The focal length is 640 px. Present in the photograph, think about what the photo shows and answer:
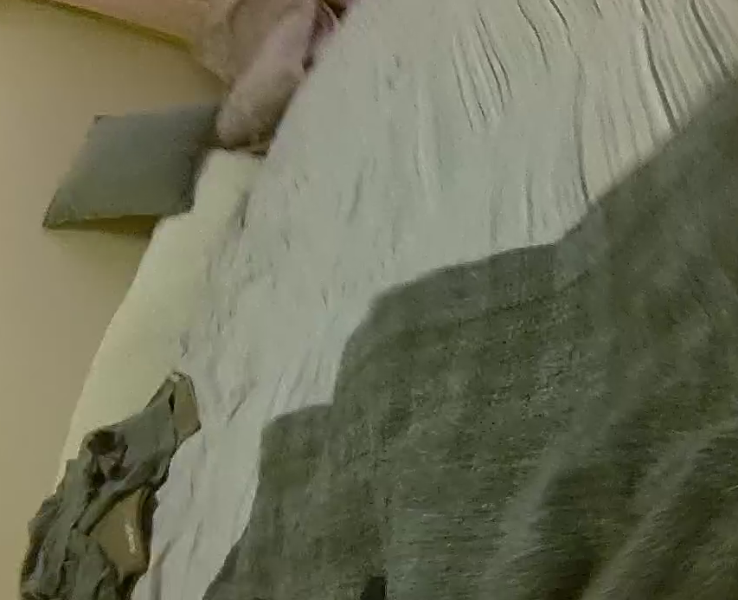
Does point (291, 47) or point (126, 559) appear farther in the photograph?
point (291, 47)

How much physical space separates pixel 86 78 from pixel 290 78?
28.67 inches

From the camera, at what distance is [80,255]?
1.614 meters

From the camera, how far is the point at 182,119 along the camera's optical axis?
5.749ft

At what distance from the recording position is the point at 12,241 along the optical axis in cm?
155.8

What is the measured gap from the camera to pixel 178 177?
167.1cm

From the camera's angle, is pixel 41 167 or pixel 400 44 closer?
pixel 400 44

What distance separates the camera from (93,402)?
1333 mm

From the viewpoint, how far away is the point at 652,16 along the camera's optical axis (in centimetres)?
22.5

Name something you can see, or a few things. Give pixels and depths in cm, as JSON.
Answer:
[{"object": "grey cushion", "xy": [128, 173], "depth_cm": 166.5}, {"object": "crumpled dark garment", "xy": [102, 506], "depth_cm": 74.7}]

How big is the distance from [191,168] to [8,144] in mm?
597

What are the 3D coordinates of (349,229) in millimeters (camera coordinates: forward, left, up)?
(576, 17, 64)

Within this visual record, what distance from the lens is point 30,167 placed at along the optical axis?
5.458 feet

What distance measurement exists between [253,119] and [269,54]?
0.200 m

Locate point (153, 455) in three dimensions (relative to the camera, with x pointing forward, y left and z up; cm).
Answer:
(81.2, 29.2, -19.8)

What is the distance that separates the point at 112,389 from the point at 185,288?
291 millimetres

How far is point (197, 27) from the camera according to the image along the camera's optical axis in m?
1.979

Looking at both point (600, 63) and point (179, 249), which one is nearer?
point (600, 63)
